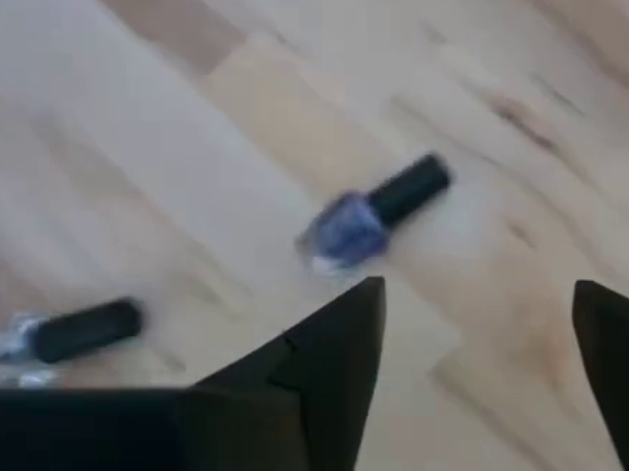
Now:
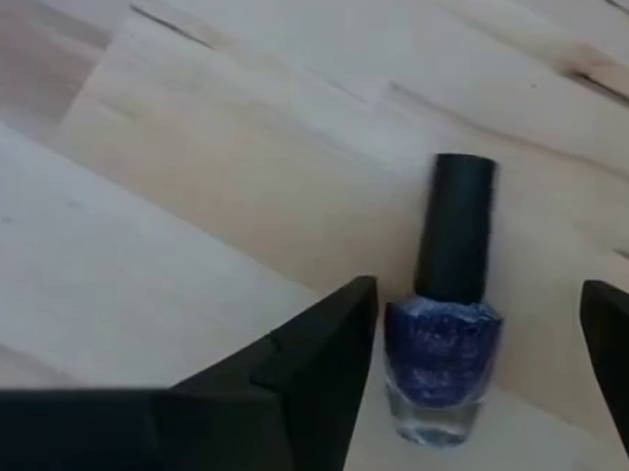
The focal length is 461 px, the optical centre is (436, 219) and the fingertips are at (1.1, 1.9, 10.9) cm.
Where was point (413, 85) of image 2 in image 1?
[407, 102]
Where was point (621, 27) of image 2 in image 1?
[540, 94]
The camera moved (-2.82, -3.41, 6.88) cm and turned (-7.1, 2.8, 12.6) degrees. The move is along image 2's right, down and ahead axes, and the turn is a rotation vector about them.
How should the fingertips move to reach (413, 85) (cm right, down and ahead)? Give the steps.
In image 1: (407, 102)
Lens distortion: small
Without the rotation = (407, 102) rotated by (7.1, -2.8, -12.6) degrees = (350, 51)
Shift in x = 350 − 413 = -63 px
Pixels from centre = 350 − 436 = -86 px
Depth = (focal length × move right − pixels from centre × move ahead) / shift = (461 × (-2.82) − (-86) × 6.88) / (-63) = (-1300.02 − (-591.68)) / (-63) = -708.34 / (-63) = 11.2 cm
Right of the camera = (x − centre x) × depth / focal length = (413 − 436) × 11.2 / 461 = -0.6 cm
Down from the camera = (y − centre y) × depth / focal length = (85 − 219) × 11.2 / 461 = -3.3 cm
Offset = (right, down, depth) − fingertips = (-0.6, -3.3, 11.2) − (1.1, 1.9, 10.9) = (-1.7, -5.2, 0.3) cm
Between the fingers? no
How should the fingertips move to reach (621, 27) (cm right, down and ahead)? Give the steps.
In image 1: (540, 94)
Lens distortion: small
Without the rotation = (540, 94) rotated by (7.1, -2.8, -12.6) degrees = (484, 14)
Shift in x = 484 − 621 = -137 px
Pixels from centre = 484 − 436 = 48 px
Depth = (focal length × move right − pixels from centre × move ahead) / shift = (461 × (-2.82) − 48 × 6.88) / (-137) = (-1300.02 − 330.24) / (-137) = -1630.26 / (-137) = 11.9 cm
Right of the camera = (x − centre x) × depth / focal length = (621 − 436) × 11.9 / 461 = 4.8 cm
Down from the camera = (y − centre y) × depth / focal length = (27 − 219) × 11.9 / 461 = -5.0 cm
Offset = (right, down, depth) − fingertips = (4.8, -5.0, 11.9) − (1.1, 1.9, 10.9) = (3.7, -6.9, 1.0) cm
Between the fingers? no
